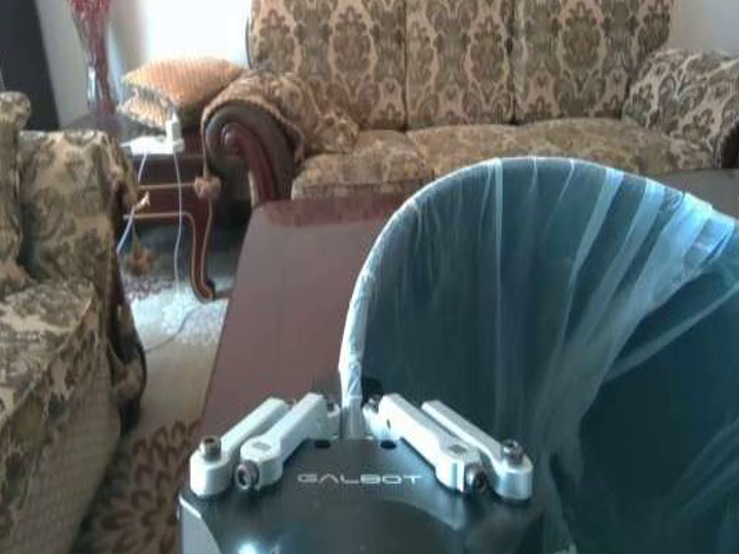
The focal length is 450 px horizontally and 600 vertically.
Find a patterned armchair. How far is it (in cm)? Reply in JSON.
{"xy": [444, 69], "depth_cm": 222.7}
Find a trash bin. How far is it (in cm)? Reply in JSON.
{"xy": [567, 300], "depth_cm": 23.6}
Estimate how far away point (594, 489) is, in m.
0.242
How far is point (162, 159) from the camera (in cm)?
179.8
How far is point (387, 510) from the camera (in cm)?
11.1
